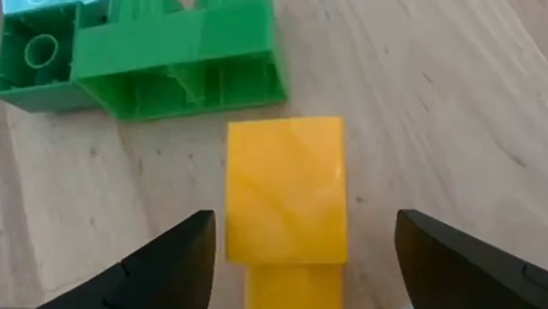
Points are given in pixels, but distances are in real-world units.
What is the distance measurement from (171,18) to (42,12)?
0.182ft

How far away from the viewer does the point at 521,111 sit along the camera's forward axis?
0.426 ft

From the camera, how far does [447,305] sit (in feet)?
0.263

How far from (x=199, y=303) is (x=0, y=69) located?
11.3cm

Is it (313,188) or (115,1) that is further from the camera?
(115,1)

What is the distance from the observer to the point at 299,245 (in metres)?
0.101

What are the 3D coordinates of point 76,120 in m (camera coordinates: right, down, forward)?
(-0.076, -0.013, 0.157)

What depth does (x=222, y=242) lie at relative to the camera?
0.136 meters

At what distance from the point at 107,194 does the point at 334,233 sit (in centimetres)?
8.8

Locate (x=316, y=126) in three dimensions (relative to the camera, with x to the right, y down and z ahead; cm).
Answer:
(1.1, -0.7, 10.7)

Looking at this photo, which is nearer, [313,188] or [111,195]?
[313,188]

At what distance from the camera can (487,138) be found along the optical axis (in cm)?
13.0

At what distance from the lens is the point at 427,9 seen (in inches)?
5.65

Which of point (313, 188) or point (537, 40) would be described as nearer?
point (313, 188)

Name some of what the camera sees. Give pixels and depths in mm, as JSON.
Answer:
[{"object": "green block", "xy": [153, 60], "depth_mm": 121}]

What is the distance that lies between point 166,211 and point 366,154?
0.070 meters

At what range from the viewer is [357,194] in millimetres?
133

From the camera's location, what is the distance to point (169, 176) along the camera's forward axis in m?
0.145
